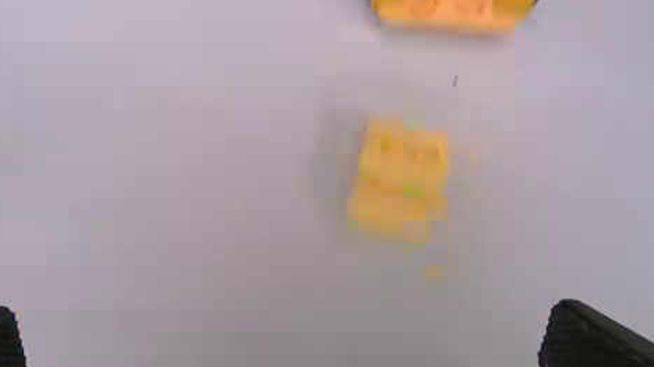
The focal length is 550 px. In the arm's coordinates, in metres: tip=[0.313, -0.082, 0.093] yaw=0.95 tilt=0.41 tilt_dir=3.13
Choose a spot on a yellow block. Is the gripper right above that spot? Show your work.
Yellow block: pixel (398, 180)
Going straight down, the gripper lands at: (358, 185)
Error right in the picture ~ 0.015 m
Error up in the picture ~ 0.002 m
Picture right, in the arm's axes = (cos(yaw), sin(yaw)) = (cos(0.95), sin(0.95)) = (0.582, 0.813)
Picture up, in the arm's axes = (-sin(yaw), cos(yaw)) = (-0.813, 0.582)
Move = error right * picture right + error up * picture up = 0.015 * (0.582, 0.813) + 0.002 * (-0.813, 0.582) = (0.007, 0.013) m
Target = tip + move = (0.313, -0.082) + (0.007, 0.013) = (0.320, -0.069) m
Distance to move = sqrt(0.007**2 + 0.013**2) = 0.015 m
Lined up (within 0.02 m)? 0.015 < 0.02, so yes
